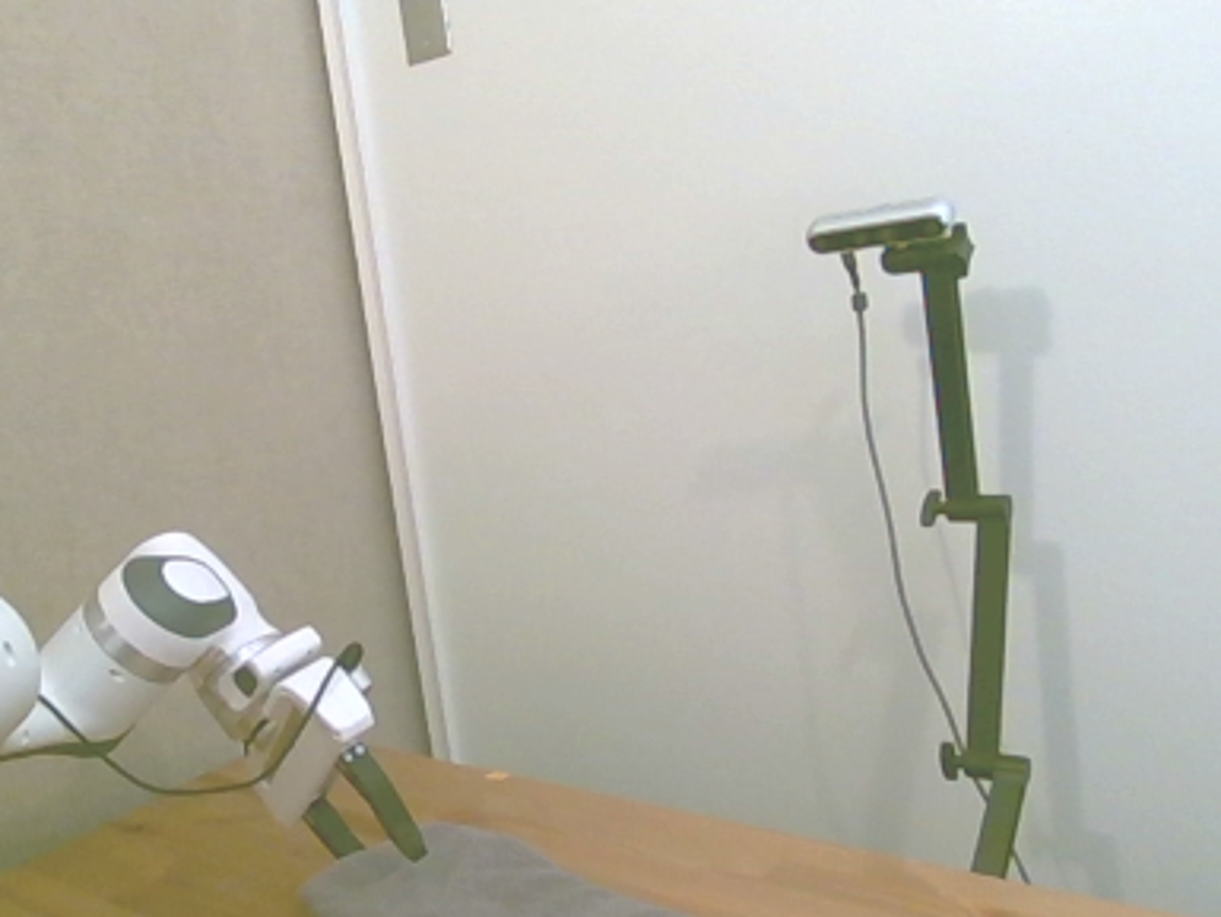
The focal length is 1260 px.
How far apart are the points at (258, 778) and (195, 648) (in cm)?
17.3
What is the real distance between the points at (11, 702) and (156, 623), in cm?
17.2
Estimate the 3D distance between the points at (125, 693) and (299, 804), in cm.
18.2
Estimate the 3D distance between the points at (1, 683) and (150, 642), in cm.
18.9
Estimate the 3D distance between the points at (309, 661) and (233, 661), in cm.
7.6
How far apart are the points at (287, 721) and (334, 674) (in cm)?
7.0
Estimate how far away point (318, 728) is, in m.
0.976
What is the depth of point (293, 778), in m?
1.047
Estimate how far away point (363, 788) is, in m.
0.982
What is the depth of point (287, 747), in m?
1.031
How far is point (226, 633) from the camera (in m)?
1.021
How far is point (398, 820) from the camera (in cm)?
98.2
